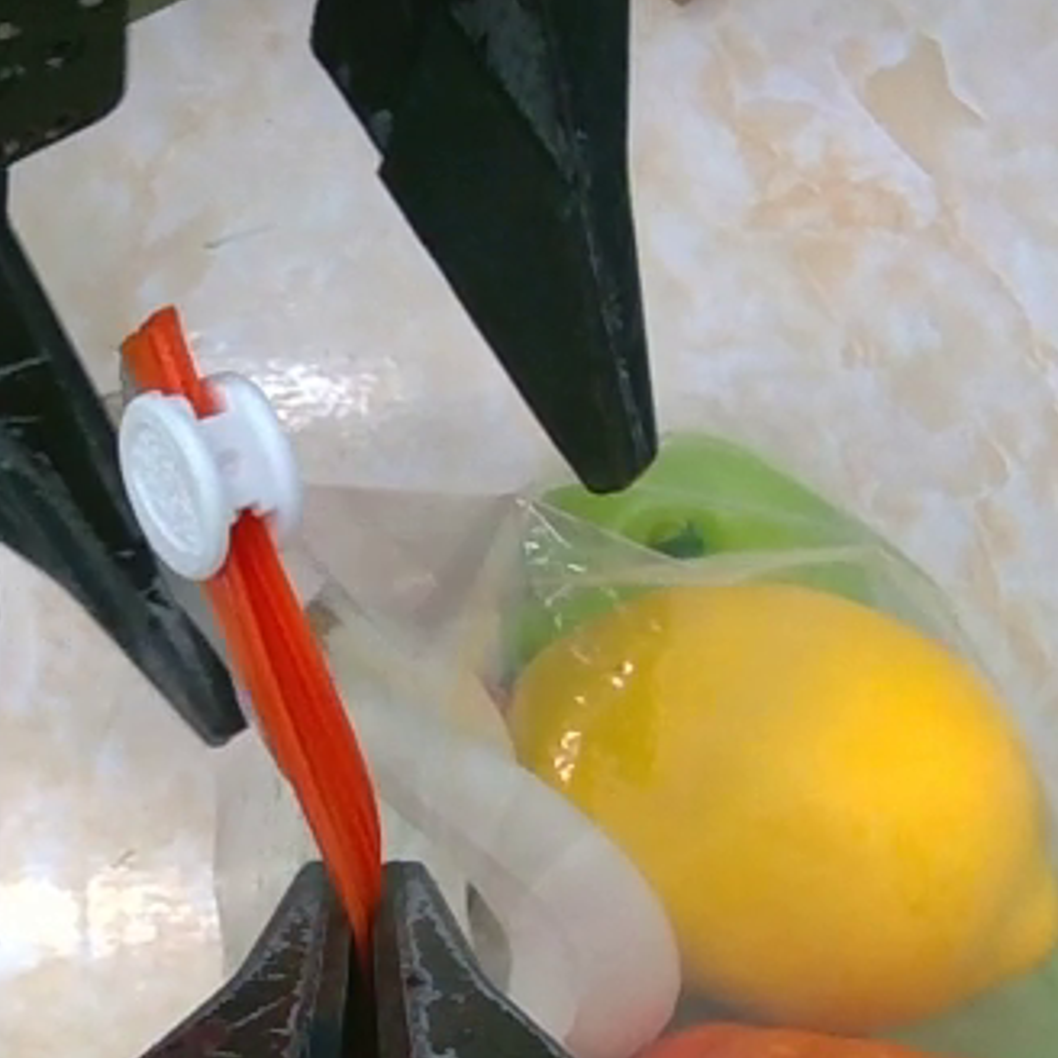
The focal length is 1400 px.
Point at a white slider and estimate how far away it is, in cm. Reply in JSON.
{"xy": [211, 472], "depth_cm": 11.3}
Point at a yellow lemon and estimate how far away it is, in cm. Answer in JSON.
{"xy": [762, 730], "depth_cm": 18.9}
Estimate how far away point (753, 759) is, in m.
0.188
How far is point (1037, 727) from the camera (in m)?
0.338
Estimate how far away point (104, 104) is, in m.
0.181
